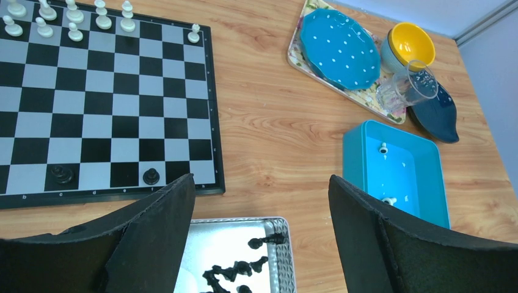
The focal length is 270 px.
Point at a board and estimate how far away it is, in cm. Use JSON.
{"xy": [109, 105], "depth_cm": 34.1}
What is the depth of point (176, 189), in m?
0.118
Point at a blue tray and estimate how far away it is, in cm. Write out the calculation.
Position in the image: (400, 174)
Edges: (343, 145), (443, 187)
Size in pixels = sqrt((443 - 343)**2 + (187 - 145)**2) = 108 px
True size ~ 20.3 cm
Depth = focal length * true size / size in pixels = 270 * 20.3 / 108 = 50.8 cm
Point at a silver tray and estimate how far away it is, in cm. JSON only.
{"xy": [218, 236], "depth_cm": 35.5}
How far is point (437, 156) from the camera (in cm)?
50.5
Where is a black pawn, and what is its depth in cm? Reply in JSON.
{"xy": [62, 172], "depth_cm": 29.2}
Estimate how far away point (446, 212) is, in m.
0.465
